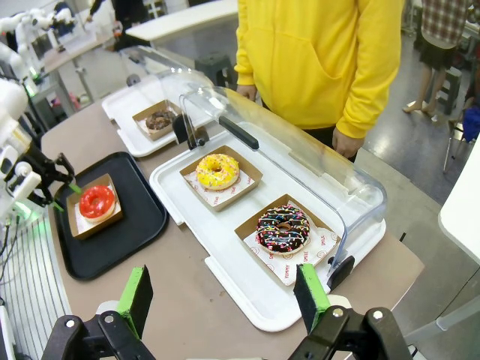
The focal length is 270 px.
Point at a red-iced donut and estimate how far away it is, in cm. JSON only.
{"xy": [97, 200], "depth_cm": 57.5}
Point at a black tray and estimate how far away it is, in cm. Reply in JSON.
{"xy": [91, 256], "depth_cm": 51.4}
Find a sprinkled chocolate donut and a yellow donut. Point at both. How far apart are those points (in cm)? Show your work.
Sprinkled chocolate donut: pixel (283, 226), depth ≈ 46.2 cm
Yellow donut: pixel (217, 170), depth ≈ 59.5 cm
Gap across the image ≈ 16.2 cm
Depth gap = 59.5 − 46.2 = 13.3 cm
Straight-line distance = √(gap across the image² + depth gap²) = √(16.2² + 13.3²) = 21.0 cm
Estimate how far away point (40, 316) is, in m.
0.558
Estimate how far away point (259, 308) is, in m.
0.409
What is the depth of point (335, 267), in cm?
38.7
